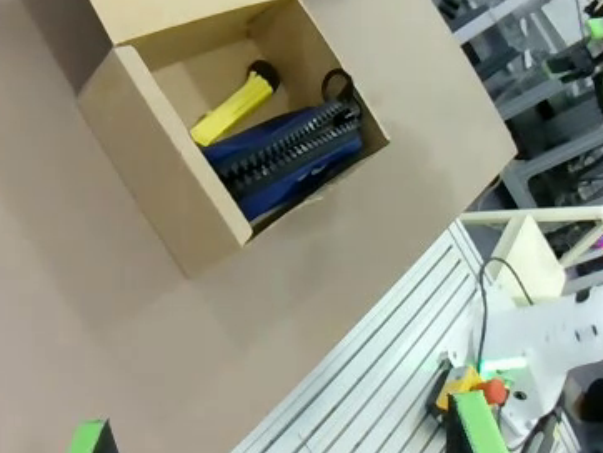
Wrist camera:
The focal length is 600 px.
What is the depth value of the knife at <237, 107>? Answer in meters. 0.588 m
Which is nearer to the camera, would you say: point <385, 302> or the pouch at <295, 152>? the pouch at <295, 152>
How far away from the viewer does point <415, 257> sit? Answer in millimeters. 718 mm
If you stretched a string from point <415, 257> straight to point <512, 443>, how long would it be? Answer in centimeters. 44.6 cm
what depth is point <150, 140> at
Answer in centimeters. 45.5 cm
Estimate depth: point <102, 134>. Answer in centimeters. 48.5 cm
